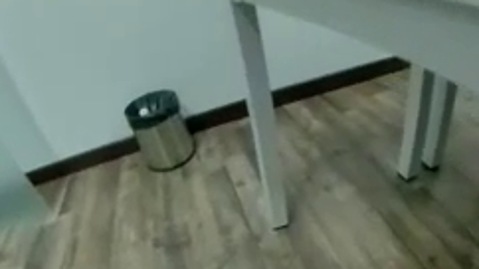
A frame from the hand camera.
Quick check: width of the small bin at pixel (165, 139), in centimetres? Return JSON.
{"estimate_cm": 20.8}

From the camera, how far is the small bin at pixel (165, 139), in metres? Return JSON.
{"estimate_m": 1.243}

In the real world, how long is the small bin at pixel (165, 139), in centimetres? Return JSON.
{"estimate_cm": 35.0}

